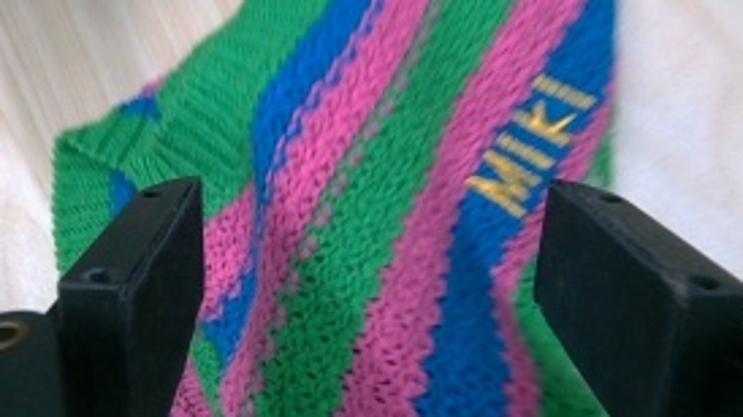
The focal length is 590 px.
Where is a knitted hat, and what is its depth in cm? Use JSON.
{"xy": [367, 255], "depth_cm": 13.5}
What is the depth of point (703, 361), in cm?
6.6
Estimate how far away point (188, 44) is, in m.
0.179
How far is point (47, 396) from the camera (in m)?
0.055
